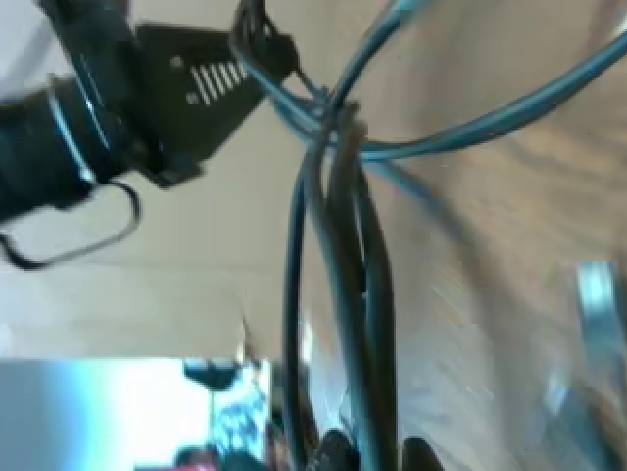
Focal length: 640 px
When the surface at [341, 0] and the surface at [578, 150] are compared by camera distance, the farther is the surface at [341, 0].
The surface at [578, 150] and the surface at [588, 289] sit about 2 inches from each other.
Looking through the camera, the surface at [477, 14] is about 13 inches away.
The surface at [588, 289] has a depth from the camera of 8 inches.
